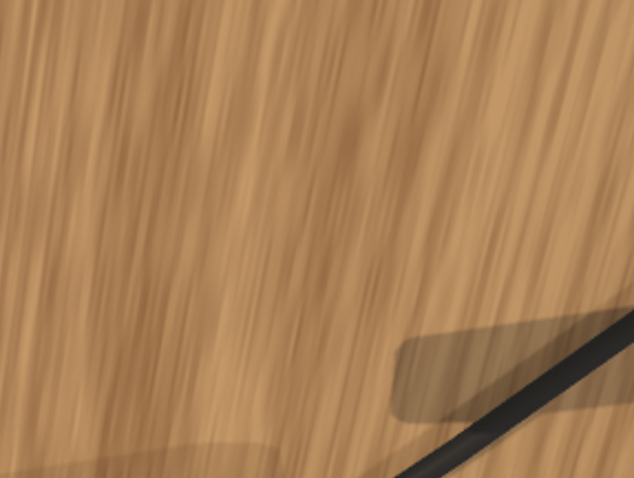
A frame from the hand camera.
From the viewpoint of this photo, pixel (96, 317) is 123 millimeters away.
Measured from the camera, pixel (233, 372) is 123 millimeters away.
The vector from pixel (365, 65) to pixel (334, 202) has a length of 18 millimeters.
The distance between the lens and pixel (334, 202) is 117 millimeters.
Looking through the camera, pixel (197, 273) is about 120 millimeters away.
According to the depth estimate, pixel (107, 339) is 123 millimeters from the camera.
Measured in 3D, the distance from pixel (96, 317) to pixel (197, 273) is 15 millimeters.
